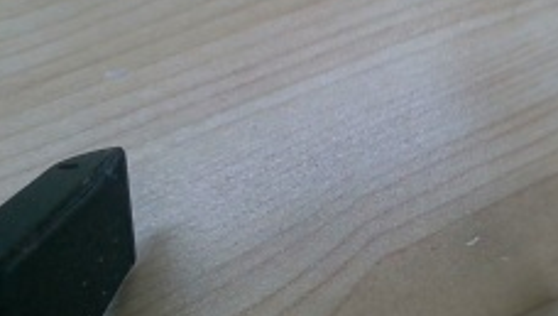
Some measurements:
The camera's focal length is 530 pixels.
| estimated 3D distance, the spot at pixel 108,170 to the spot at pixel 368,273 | 5.3 centimetres |
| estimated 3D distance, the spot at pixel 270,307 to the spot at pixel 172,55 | 6.4 centimetres |
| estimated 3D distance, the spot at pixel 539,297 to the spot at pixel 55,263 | 8.7 centimetres |
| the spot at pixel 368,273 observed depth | 10.4 centimetres |
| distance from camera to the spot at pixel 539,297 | 10.2 centimetres |
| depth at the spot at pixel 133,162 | 11.4 centimetres |
